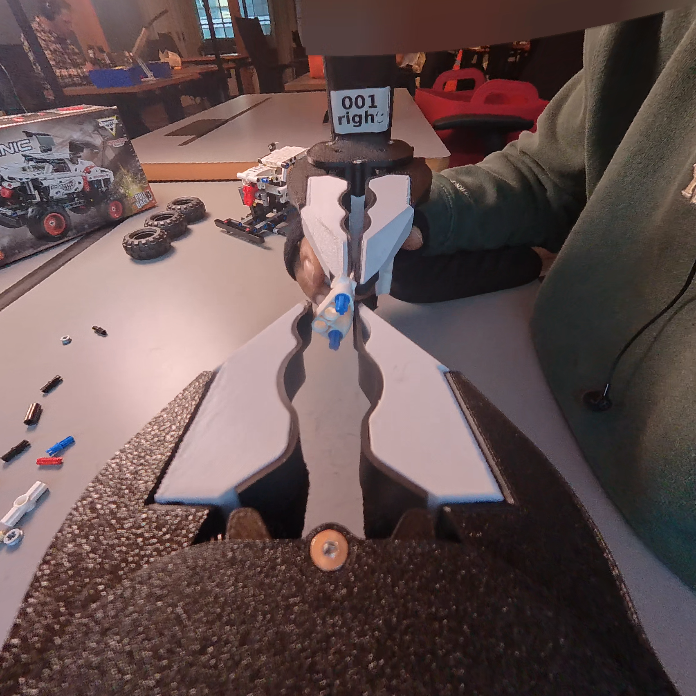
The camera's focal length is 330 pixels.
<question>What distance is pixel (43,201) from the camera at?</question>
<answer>Approximately 425 mm.</answer>
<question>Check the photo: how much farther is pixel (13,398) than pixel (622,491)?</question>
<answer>The gap is 71 mm.</answer>
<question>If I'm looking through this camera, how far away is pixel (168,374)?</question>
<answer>275 mm or so.</answer>
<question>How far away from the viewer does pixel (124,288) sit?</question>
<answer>Close to 373 mm.</answer>
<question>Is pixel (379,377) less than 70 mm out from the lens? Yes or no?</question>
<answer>No.</answer>
